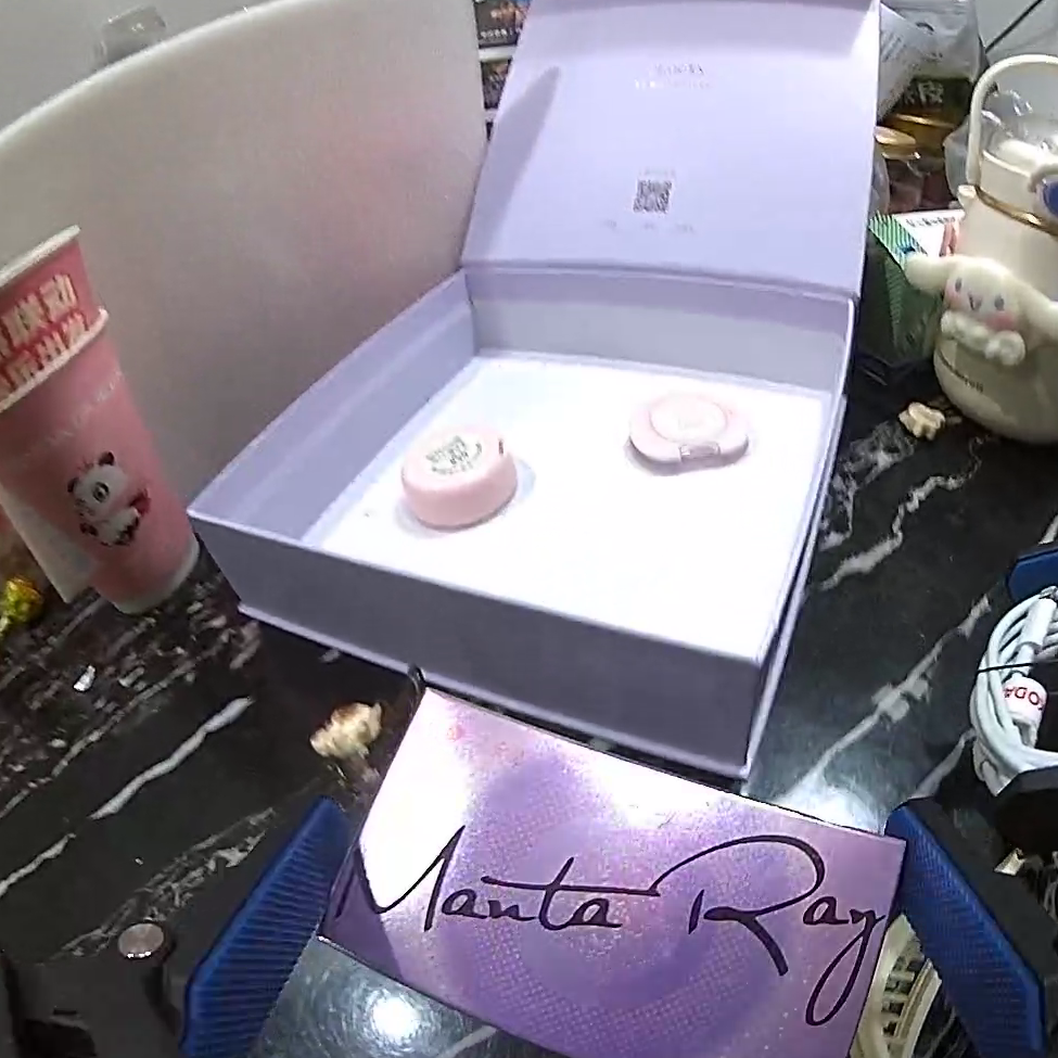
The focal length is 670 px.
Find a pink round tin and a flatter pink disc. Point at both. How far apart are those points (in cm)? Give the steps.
Pink round tin: pixel (457, 473), depth ≈ 26.8 cm
Flatter pink disc: pixel (685, 430), depth ≈ 29.2 cm
Offset in the image plane ≈ 10.1 cm
Depth offset = 29.2 - 26.8 = 2.4 cm
Straight-line distance = √(offset in the image plane² + depth offset²) = √(10.1² + 2.4²) = 10.4 cm
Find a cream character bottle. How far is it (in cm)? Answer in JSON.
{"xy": [1024, 330], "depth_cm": 23.0}
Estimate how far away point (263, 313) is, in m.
0.290
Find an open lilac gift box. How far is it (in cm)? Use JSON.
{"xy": [546, 623], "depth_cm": 17.8}
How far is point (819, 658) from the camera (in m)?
0.225
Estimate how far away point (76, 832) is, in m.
0.197
